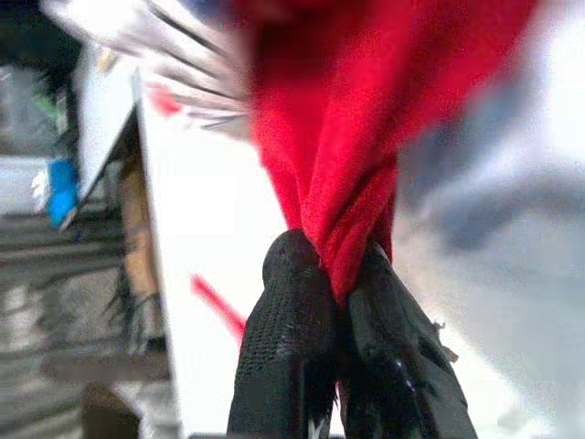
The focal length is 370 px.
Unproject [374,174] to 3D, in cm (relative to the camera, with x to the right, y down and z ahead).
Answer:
(1.6, -0.9, 7.6)

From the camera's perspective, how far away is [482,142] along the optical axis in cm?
11.4

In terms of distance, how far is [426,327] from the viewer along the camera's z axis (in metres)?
0.062

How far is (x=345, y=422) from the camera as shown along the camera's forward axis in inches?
2.47

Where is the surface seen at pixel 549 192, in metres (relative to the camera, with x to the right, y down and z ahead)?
(0.072, -0.008, 0.105)

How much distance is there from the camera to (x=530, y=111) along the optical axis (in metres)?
0.103

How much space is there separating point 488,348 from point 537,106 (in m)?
0.083

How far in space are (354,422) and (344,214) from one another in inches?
1.40

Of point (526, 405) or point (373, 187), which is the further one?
point (526, 405)

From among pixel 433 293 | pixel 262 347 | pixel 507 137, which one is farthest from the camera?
pixel 433 293

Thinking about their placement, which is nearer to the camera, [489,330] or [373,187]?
[373,187]

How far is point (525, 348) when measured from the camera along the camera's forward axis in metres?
0.121

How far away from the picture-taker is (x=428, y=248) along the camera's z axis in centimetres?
14.0

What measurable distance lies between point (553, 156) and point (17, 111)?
1462mm

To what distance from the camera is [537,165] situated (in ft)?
0.347

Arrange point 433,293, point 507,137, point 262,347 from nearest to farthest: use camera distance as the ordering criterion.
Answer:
1. point 262,347
2. point 507,137
3. point 433,293

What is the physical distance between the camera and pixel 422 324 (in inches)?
2.45

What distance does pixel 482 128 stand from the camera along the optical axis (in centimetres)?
11.2

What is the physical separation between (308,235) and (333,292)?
12mm

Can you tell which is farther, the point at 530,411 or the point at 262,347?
the point at 530,411

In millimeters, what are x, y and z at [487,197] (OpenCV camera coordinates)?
(61, -7, 119)

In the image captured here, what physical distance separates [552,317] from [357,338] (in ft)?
0.281

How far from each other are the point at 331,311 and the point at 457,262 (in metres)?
0.085
